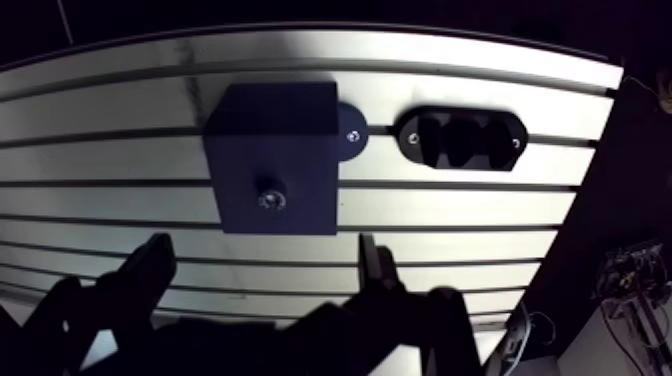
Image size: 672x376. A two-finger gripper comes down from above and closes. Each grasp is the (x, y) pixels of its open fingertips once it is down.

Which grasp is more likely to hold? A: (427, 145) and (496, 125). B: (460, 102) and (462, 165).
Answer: B

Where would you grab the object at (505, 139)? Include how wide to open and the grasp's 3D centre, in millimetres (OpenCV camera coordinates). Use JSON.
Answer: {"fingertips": [[423, 179], [485, 105]], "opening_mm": 75, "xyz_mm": [88, -40, 269]}

